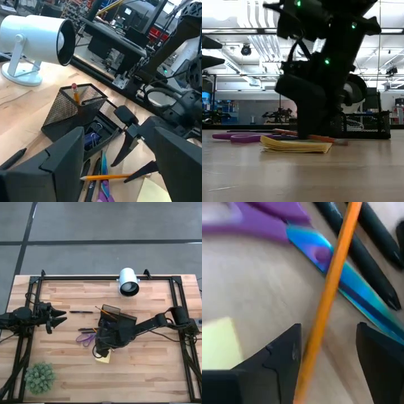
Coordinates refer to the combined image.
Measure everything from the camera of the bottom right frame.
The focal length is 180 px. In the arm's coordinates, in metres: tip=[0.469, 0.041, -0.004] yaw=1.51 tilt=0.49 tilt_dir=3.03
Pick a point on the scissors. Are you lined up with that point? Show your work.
Scissors: at (276, 226)
Spot straight below the gripper: (331, 333)
Offset right in the image ≈ -0.036 m
Offset up in the image ≈ 0.070 m
Image right, in the arm's axes = (cos(yaw), sin(yaw)) = (cos(1.51), sin(1.51)) = (0.061, 0.998)
Image up, in the arm's axes = (-sin(yaw), cos(yaw)) = (-0.998, 0.061)
Move = offset right × image right + offset up × image up = -0.036 × (0.061, 0.998) + 0.070 × (-0.998, 0.061) = (-0.072, -0.032) m
New position = tip + move = (0.469, 0.041) + (-0.072, -0.032) = (0.397, 0.009) m
Length of the move = √((-0.072)² + (-0.032)²) = 0.079 m
Lined up (within 0.02 m)? 0.079 ≥ 0.02, so no
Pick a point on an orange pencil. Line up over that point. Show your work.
Orange pencil: at (330, 292)
Spot straight below the gripper: (331, 333)
Offset right in the image ≈ -0.002 m
Offset up in the image ≈ 0.026 m
Image right, in the arm's axes = (cos(yaw), sin(yaw)) = (cos(1.51), sin(1.51)) = (0.061, 0.998)
Image up, in the arm's axes = (-sin(yaw), cos(yaw)) = (-0.998, 0.061)
Move = offset right × image right + offset up × image up = -0.002 × (0.061, 0.998) + 0.026 × (-0.998, 0.061) = (-0.026, 0.000) m
New position = tip + move = (0.469, 0.041) + (-0.026, 0.000) = (0.443, 0.041) m
Length of the move = √((-0.026)² + 0.000²) = 0.026 m
Lined up to begin with (within 0.02 m)? 0.026 ≥ 0.02, so no
